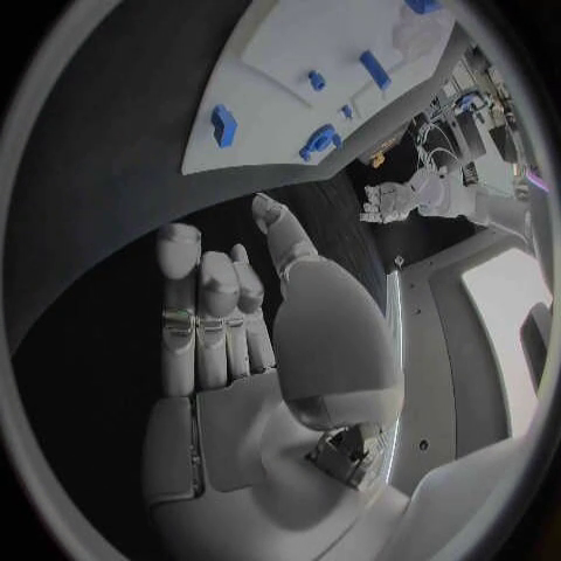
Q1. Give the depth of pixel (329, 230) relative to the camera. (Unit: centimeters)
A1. Depth: 119.5cm.

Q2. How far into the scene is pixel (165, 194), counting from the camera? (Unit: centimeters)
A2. I'd estimate 16.0cm.

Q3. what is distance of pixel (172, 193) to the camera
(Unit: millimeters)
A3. It's roughly 168mm from the lens.

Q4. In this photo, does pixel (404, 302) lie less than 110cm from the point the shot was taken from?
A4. No

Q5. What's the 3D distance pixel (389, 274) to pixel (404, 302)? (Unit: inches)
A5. They're about 32.0in apart.

